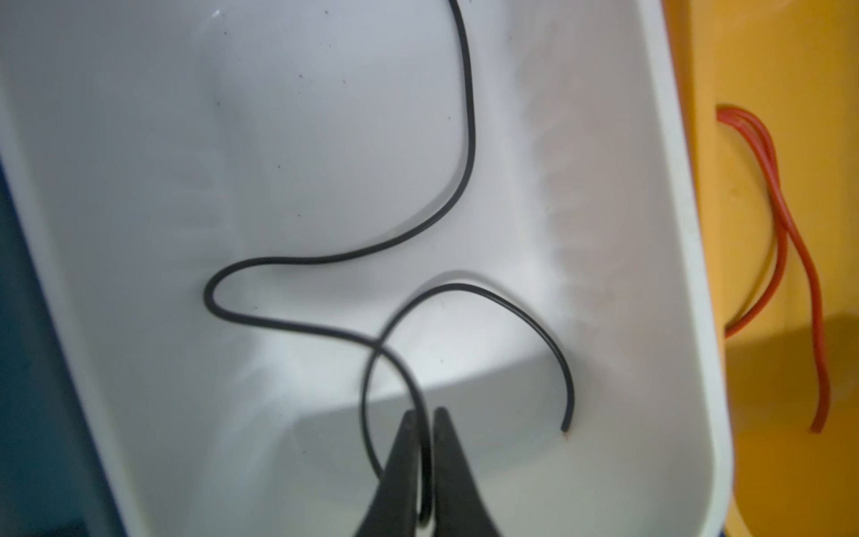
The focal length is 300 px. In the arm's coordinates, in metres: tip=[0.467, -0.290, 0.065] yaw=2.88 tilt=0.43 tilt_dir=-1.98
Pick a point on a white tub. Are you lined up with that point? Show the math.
White tub: at (683, 278)
Going straight down, the gripper lands at: (414, 368)
Error right in the picture: about 0.072 m
Error up in the picture: about 0.045 m
Picture right, in the arm's axes = (cos(yaw), sin(yaw)) = (cos(2.88), sin(2.88)) = (-0.966, 0.259)
Picture up, in the arm's axes = (-sin(yaw), cos(yaw)) = (-0.259, -0.966)
Move = error right * picture right + error up * picture up = 0.072 * (-0.966, 0.259) + 0.045 * (-0.259, -0.966) = (-0.081, -0.025) m
Target = tip + move = (0.467, -0.290) + (-0.081, -0.025) = (0.386, -0.315) m
Distance to move = sqrt((-0.081)^2 + (-0.025)^2) = 0.085 m
Lined up (within 0.02 m)? 0.085 >= 0.02, so no
